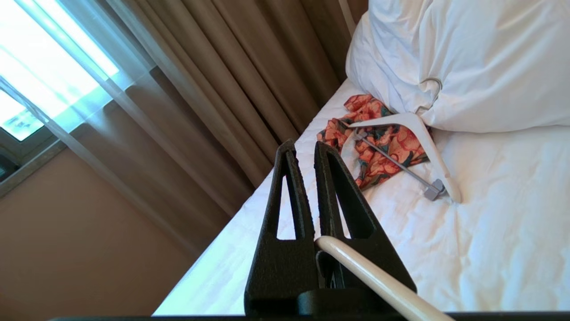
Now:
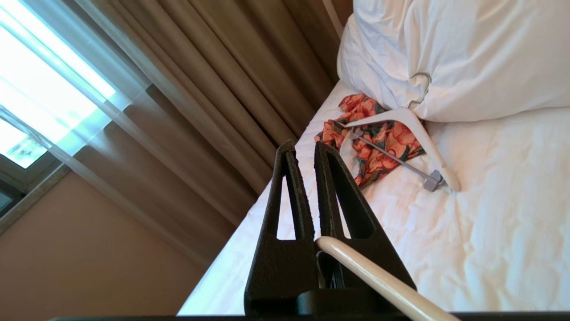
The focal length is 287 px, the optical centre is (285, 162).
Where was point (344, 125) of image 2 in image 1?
[348, 124]
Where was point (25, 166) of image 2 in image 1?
[20, 139]
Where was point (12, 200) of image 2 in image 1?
[5, 172]
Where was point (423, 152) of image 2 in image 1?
[426, 160]
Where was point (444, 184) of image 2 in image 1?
[446, 194]
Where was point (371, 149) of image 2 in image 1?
[374, 151]
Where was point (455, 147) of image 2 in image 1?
[460, 157]
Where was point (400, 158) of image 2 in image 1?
[402, 164]
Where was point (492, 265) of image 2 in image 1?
[488, 282]
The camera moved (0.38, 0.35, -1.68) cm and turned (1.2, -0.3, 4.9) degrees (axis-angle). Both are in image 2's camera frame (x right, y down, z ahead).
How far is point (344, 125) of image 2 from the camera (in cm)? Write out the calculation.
Same point in image 1: (348, 124)
Lens distortion: small
Corrected for the turn = (348, 124) rotated by (-1.2, 0.3, -4.9) degrees = (346, 125)
Disparity in x = 346 - 344 = 2 px, too small to triangulate
Estimated depth ~ 97.8 cm
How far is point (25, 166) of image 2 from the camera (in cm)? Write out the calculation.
Same point in image 1: (20, 139)
Lens distortion: small
Corrected for the turn = (20, 139) rotated by (-1.2, 0.3, -4.9) degrees = (22, 168)
Disparity in x = 22 - 25 = -3 px, too small to triangulate
Estimated depth ~ 122.8 cm
